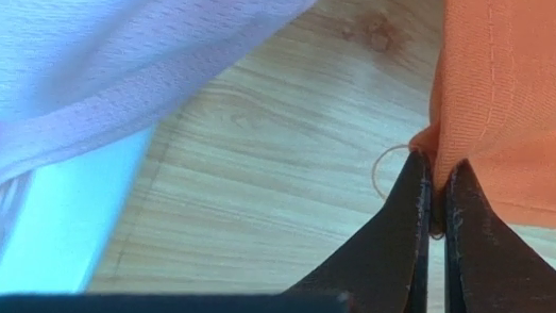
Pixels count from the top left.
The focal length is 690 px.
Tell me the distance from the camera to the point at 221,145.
0.20 meters
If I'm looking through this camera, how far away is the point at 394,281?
0.08 meters
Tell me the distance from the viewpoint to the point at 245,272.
0.22 meters
